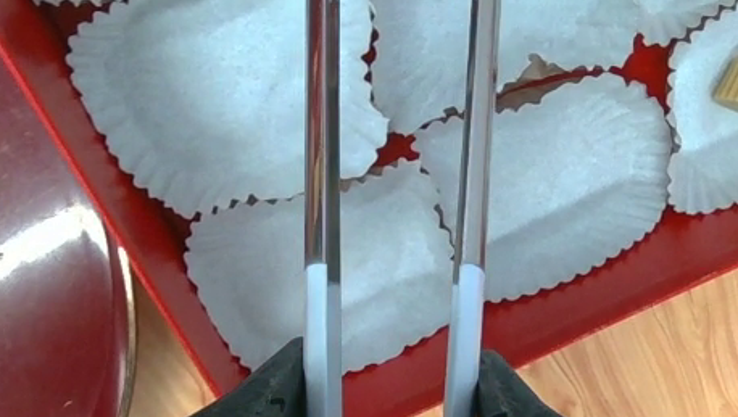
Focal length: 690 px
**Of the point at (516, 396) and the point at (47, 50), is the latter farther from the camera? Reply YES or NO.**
YES

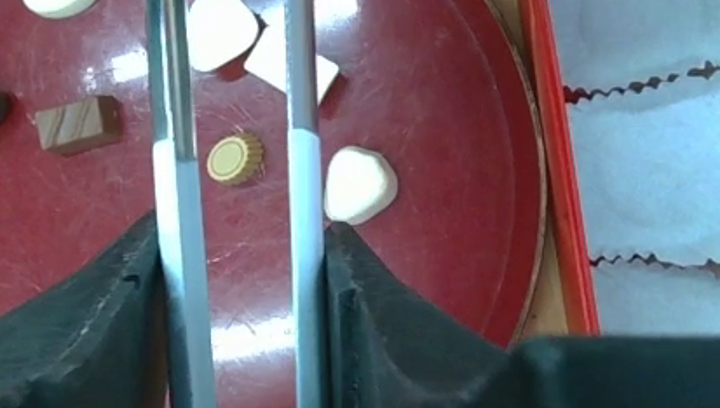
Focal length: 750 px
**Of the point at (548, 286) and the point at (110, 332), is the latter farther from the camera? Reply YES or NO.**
NO

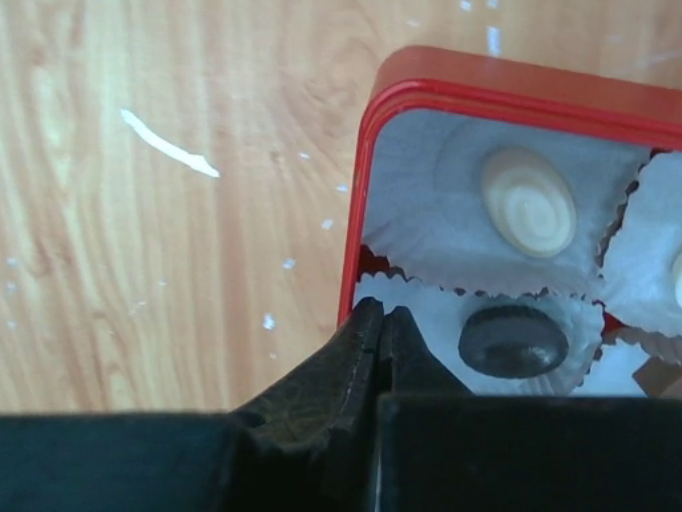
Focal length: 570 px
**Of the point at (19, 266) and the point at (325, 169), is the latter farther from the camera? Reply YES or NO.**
NO

